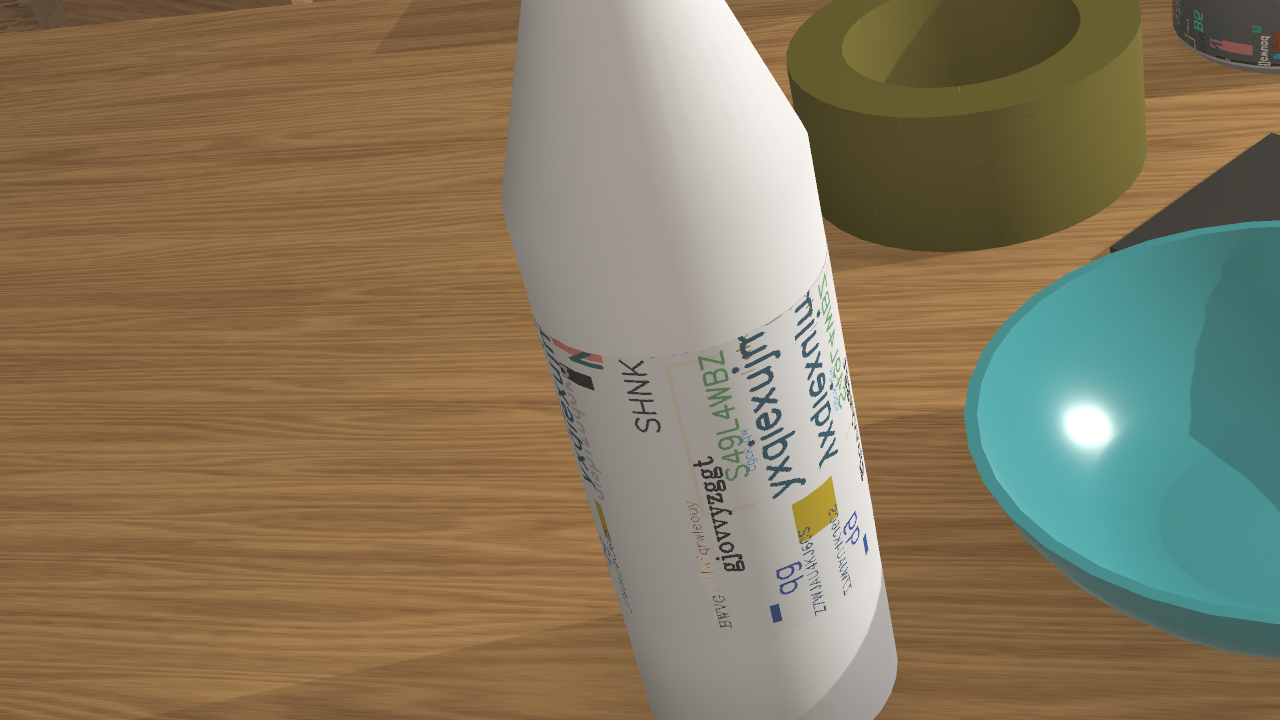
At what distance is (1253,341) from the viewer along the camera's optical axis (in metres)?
0.432

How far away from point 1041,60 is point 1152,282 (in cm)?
16.3

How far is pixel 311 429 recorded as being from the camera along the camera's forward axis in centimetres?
52.0

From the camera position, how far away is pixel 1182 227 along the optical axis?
1.653 ft

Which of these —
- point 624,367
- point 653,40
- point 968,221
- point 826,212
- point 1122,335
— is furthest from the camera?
point 826,212

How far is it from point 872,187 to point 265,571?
8.58 inches

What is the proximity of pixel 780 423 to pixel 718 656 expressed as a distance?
0.061 meters

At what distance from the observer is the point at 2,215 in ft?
2.279

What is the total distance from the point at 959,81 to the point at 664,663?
30.0 cm

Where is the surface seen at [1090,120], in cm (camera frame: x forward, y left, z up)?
(50.7, -13.6, 7.2)

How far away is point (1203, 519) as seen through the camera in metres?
0.403

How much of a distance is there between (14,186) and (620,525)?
1.535 feet

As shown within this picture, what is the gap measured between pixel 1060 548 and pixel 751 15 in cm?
39.7

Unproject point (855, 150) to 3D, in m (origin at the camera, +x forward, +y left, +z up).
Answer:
(0.521, -0.067, 0.065)

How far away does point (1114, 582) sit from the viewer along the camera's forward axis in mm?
339

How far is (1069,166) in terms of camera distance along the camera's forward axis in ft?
1.677

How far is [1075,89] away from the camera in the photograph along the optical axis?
1.635ft

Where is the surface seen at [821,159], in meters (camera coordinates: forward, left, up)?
(0.540, -0.058, 0.065)

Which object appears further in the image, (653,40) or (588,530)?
(588,530)

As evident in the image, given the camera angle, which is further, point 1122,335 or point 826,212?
point 826,212

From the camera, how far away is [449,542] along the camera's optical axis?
1.514 feet

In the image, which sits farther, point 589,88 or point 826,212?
point 826,212

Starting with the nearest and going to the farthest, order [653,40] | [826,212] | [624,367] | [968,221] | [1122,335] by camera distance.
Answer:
[653,40], [624,367], [1122,335], [968,221], [826,212]
